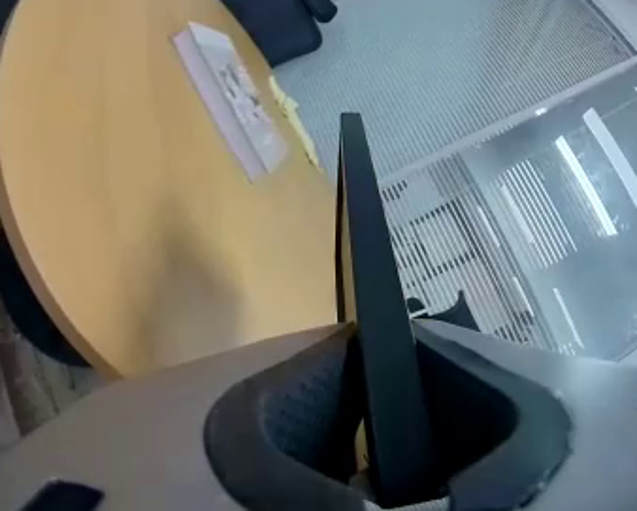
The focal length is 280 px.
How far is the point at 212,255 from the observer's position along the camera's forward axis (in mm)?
314

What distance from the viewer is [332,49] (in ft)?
3.711

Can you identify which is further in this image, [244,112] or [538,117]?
[538,117]

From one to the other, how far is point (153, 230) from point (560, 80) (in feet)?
4.731

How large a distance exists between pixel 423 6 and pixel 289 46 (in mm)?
704

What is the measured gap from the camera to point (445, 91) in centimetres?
95.1

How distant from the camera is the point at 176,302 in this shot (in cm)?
24.8

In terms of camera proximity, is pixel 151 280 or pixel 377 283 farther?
pixel 151 280

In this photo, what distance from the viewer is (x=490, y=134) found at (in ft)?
2.940

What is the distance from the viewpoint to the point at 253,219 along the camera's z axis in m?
0.425

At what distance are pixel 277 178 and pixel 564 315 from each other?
1.100m

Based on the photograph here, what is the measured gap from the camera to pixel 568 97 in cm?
75.9

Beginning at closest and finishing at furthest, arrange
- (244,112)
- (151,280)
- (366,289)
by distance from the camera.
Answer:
(366,289) → (151,280) → (244,112)

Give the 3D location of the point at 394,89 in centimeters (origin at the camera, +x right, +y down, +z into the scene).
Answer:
(30.8, -69.6, 102.7)

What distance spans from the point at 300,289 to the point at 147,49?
1.346 feet

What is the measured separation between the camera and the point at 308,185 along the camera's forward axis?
75.4 cm

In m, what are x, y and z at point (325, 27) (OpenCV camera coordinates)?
(-0.014, -1.138, 1.147)

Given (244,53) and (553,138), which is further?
(553,138)

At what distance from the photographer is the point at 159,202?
10.40 inches

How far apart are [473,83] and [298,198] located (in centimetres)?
92.5

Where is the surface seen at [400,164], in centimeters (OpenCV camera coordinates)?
(31.4, -34.5, 102.5)

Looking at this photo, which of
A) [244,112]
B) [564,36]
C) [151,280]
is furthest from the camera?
[564,36]

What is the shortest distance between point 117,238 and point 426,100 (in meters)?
1.151
